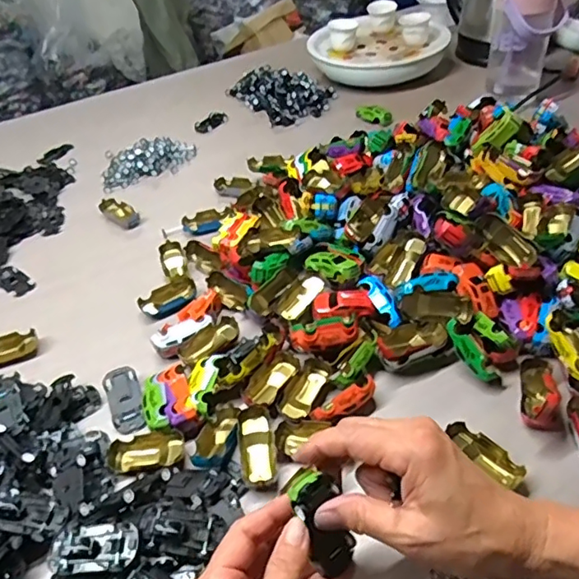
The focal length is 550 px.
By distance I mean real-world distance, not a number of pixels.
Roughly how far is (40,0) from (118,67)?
1.075ft

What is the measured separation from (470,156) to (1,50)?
193.1 cm

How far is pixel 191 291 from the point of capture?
24.42 inches

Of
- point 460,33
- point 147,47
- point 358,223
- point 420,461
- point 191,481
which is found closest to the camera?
point 420,461

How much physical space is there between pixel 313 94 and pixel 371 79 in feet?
0.353

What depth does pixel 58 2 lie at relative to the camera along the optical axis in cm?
209.7

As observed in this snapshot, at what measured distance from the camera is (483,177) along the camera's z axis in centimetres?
64.1

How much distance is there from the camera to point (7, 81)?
2019 mm

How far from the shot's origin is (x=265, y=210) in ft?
2.230

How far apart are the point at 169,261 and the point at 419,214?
0.299m

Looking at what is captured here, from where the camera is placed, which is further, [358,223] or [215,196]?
[215,196]

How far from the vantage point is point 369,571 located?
0.386 m

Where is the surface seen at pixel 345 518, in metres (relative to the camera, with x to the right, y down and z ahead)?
(0.033, 0.133, 0.321)

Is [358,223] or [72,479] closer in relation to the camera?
[72,479]

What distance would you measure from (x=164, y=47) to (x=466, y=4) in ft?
4.244

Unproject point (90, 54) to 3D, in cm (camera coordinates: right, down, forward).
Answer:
(-78.9, -93.3, 219.2)

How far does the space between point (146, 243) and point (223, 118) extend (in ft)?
1.102

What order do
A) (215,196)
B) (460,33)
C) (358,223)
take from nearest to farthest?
(358,223), (215,196), (460,33)

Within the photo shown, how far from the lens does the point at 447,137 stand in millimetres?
678

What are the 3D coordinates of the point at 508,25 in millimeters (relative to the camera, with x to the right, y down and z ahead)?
(310, -374, 781)

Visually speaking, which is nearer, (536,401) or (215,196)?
(536,401)

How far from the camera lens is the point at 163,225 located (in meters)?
0.730

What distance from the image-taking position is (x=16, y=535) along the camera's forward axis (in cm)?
39.9
